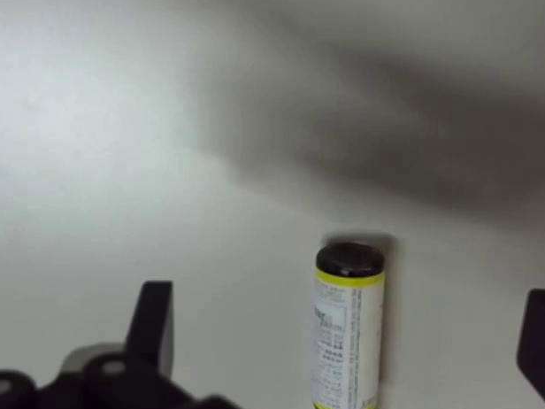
For pixel x=90, y=361 versus pixel x=495, y=184, closer to the camera is pixel x=90, y=361.
For pixel x=0, y=11 versus pixel x=508, y=313, closer to the camera is pixel x=0, y=11.
Pixel x=251, y=258 sits 24.2 cm from the camera.
The camera is separated from pixel x=292, y=147 by 22.9 cm.
A string stretched from pixel x=90, y=361 to pixel x=508, y=313 would measure 18.2 cm.
Along the camera's viewing axis, pixel x=35, y=42 is 21.8 cm out.
